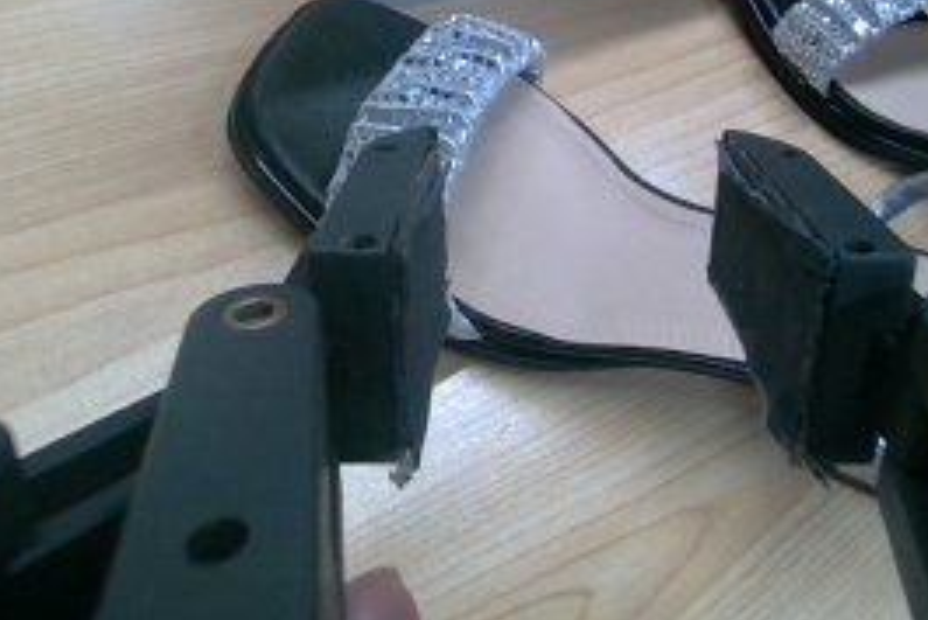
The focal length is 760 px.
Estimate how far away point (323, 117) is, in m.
0.205
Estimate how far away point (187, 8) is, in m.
0.235
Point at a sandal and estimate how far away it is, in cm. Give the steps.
Location: (579, 288)
Endpoints: (281, 30), (737, 379)
Apparent size = √((737 − 281)² + (379 − 30)²) = 574 px
Actual size ≈ 15.8 cm
Depth = focal length × actual size / apparent size = 760 × 15.8 / 574 = 20.9 cm
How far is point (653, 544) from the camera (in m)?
0.184
